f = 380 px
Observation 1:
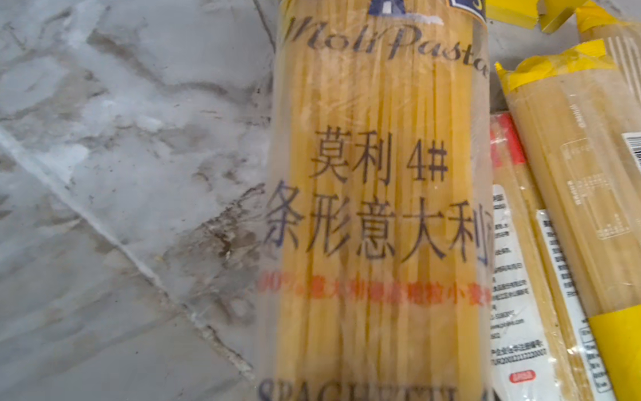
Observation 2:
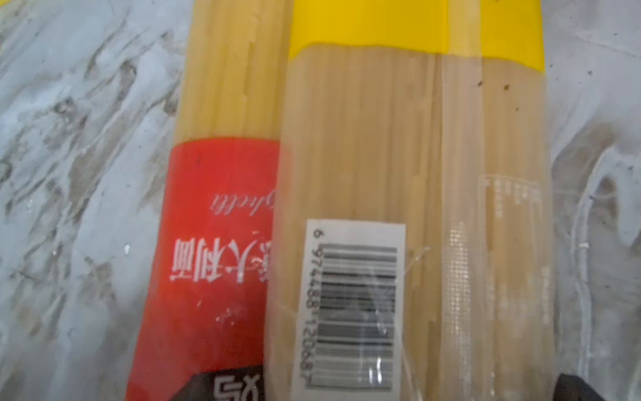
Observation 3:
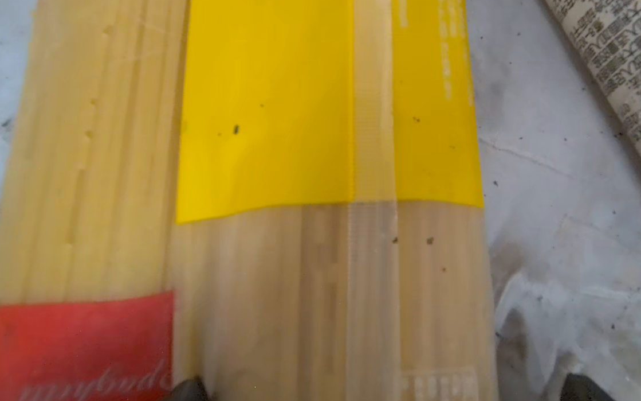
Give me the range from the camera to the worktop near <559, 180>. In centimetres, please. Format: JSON {"answer_cm": 11.0}
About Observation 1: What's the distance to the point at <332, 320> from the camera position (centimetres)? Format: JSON {"answer_cm": 8.0}
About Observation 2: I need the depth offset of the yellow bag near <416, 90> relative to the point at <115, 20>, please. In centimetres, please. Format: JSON {"answer_cm": -11.1}
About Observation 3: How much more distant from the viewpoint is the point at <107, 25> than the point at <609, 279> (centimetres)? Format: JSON {"answer_cm": 2.4}
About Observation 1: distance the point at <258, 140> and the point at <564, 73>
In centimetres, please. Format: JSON {"answer_cm": 18.8}
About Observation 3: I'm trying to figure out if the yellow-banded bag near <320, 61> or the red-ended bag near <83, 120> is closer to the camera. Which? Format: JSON {"answer": "yellow-banded bag"}
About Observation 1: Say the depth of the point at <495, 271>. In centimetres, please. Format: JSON {"answer_cm": 20.1}
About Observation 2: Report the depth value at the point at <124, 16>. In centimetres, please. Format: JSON {"answer_cm": 20.8}
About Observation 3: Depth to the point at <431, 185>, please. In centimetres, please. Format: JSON {"answer_cm": 8.9}
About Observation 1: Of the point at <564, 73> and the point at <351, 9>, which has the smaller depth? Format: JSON {"answer": "point at <351, 9>"}
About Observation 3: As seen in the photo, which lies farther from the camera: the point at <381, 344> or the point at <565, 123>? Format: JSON {"answer": "point at <565, 123>"}
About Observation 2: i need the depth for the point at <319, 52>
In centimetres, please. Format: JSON {"answer_cm": 10.6}
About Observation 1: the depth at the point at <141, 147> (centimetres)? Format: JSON {"answer_cm": 20.9}
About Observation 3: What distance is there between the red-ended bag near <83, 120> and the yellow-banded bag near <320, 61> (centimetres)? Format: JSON {"answer_cm": 7.0}
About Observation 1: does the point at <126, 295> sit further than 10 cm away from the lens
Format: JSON {"answer": true}
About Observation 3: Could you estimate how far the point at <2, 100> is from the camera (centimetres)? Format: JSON {"answer_cm": 17.6}
